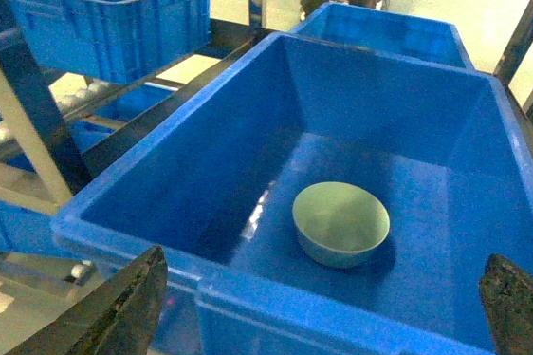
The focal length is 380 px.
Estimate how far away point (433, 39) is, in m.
0.947
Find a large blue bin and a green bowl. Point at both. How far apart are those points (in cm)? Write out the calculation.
Large blue bin: pixel (293, 324), depth ~ 20.4 cm
Green bowl: pixel (340, 222), depth ~ 52.5 cm
Difference in the image plane ~ 6.8 cm
Depth difference = 52.5 - 20.4 = 32.1 cm
Straight-line distance = sqrt(difference in the image plane**2 + depth difference**2) = sqrt(6.8**2 + 32.1**2) = 32.8 cm
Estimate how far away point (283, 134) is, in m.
0.700
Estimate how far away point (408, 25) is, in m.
0.947
